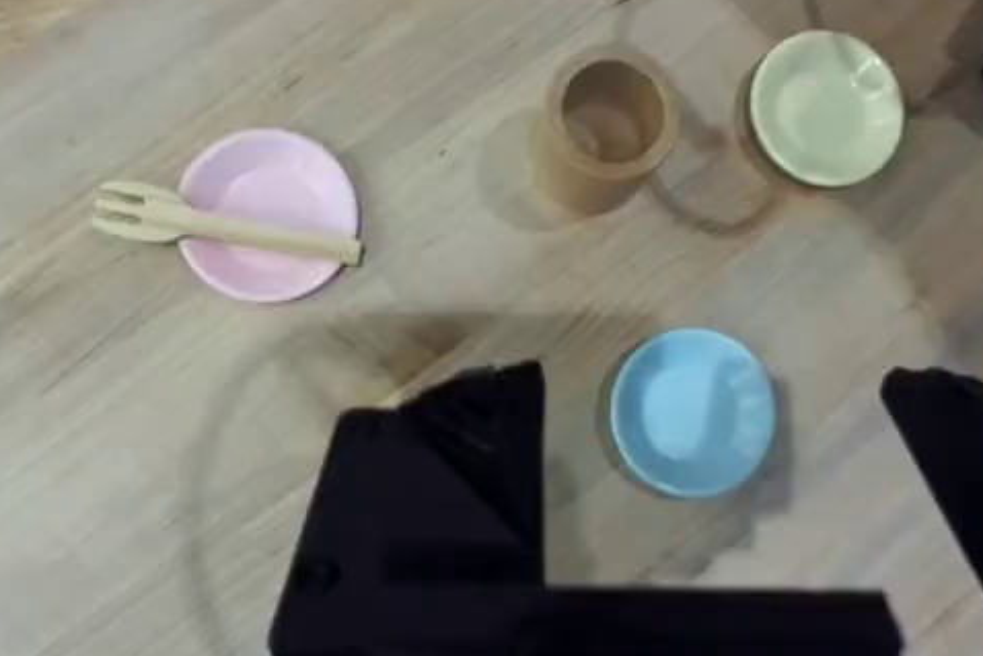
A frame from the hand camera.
Prompt: 47 mm: is the blue plate at pixel (x=696, y=408) wider than that?
a) Yes
b) No
Response: a)

Prompt: For the log: distance between the pink plate at pixel (x=268, y=210) and the blue plate at pixel (x=696, y=408)?
a) 406 mm
b) 219 mm
Response: b)

Prompt: How much distance separates the camera from the blue plate at pixel (x=696, y=408)?
a) 37 mm
b) 79 mm
c) 358 mm
d) 168 mm
Response: c)

